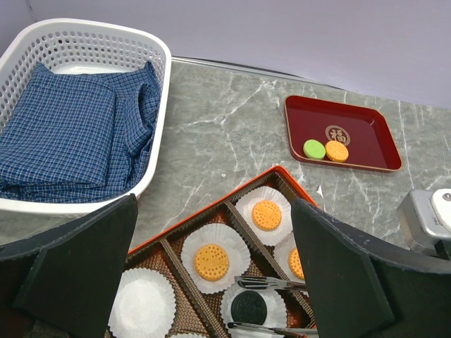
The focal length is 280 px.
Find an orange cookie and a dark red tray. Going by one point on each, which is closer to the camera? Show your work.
Orange cookie: at (337, 151), depth ≈ 53.5 cm
Dark red tray: at (366, 134), depth ≈ 59.6 cm
Depths: 53.5 < 59.6
Closer to the camera: orange cookie
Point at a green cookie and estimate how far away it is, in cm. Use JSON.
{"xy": [314, 148], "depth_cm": 52.9}
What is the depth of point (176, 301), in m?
0.35
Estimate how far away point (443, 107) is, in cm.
71.6
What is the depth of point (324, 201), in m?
0.48
